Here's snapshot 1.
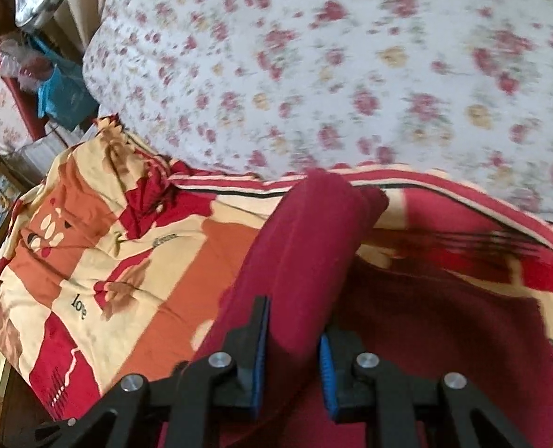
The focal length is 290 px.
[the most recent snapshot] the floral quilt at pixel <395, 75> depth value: 23.8 centimeters.
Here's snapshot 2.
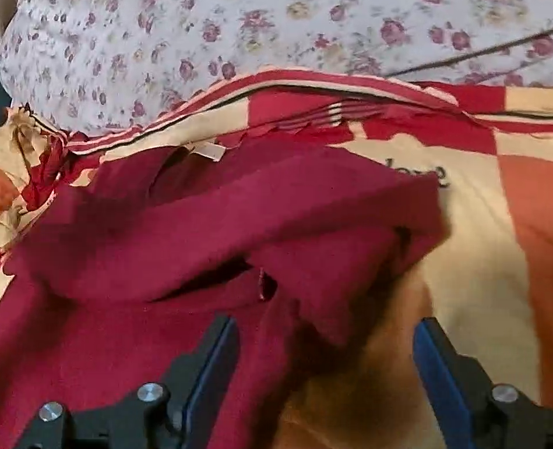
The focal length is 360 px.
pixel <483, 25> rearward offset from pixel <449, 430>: 18.3 centimeters.
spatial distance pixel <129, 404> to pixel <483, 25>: 37.0 centimeters.
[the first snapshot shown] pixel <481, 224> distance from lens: 23.1 centimeters.
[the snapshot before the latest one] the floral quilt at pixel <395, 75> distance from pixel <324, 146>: 11.6 centimeters.
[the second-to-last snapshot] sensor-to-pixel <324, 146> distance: 31.8 centimeters.
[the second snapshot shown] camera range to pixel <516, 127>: 25.3 centimeters.
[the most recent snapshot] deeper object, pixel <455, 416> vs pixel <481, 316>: Pixel <481, 316>.
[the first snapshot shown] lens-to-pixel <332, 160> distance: 32.1 centimeters.
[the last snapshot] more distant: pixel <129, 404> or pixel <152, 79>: Pixel <152, 79>.
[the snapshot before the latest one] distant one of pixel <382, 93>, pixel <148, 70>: Pixel <148, 70>.
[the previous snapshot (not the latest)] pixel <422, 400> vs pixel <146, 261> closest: Pixel <422, 400>.
